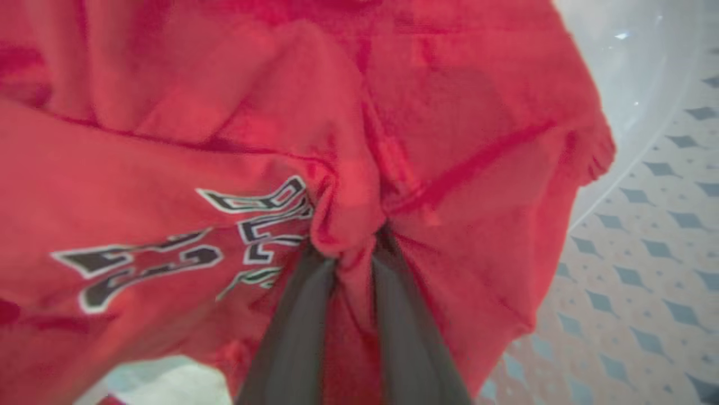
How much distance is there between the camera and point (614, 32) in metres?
0.096
